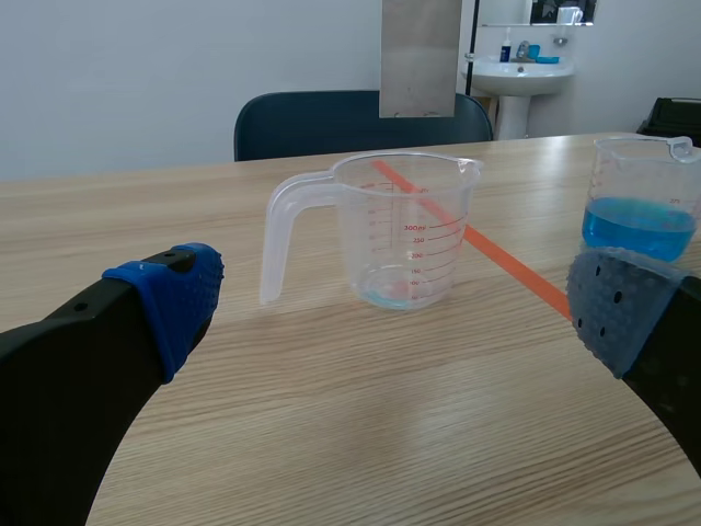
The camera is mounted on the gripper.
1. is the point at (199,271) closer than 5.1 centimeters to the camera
no
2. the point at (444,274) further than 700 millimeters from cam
no
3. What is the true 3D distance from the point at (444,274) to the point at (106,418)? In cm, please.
22.5 centimeters
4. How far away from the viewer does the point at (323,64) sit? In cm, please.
107.6 centimeters
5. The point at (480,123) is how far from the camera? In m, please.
0.745 meters
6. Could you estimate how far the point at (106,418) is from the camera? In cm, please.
7.6 centimeters
